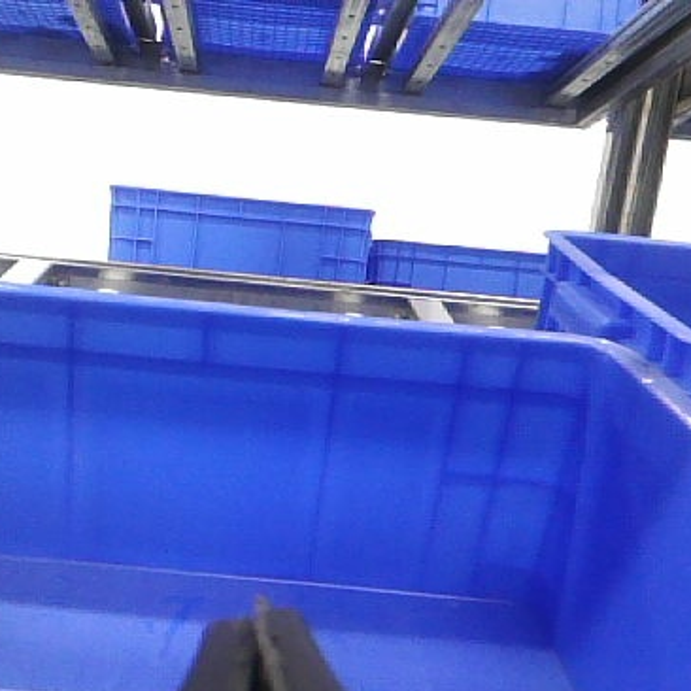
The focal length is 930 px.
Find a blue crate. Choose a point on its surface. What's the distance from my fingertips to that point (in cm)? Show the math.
Where the fingertips would meet: at (262, 686), depth ≈ 11.7 cm
Blue crate: at (157, 227), depth ≈ 152.5 cm
Ahead = object depth − fingertip depth = 152.5 − 11.7 = 140.8 cm
Right of the fingertips ≈ -13.5 cm
Down from the fingertips ≈ -36.6 cm
Distance = √(ahead² + right² + down²) = √(140.8² + (-13.5)² + (-36.6)²) = 146.1 cm
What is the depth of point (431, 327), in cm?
48.0
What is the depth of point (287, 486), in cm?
51.1
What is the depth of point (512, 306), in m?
1.164
